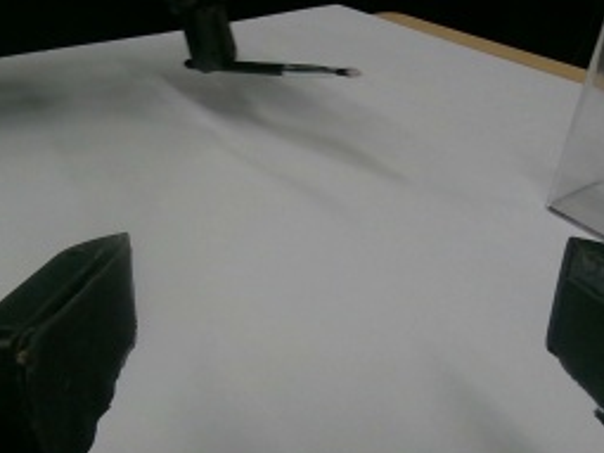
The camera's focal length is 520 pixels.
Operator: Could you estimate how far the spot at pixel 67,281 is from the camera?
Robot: Around 7.4 centimeters.
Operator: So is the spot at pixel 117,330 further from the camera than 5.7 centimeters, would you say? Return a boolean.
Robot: true
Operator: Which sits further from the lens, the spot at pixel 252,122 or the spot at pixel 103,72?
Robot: The farther one is the spot at pixel 103,72.
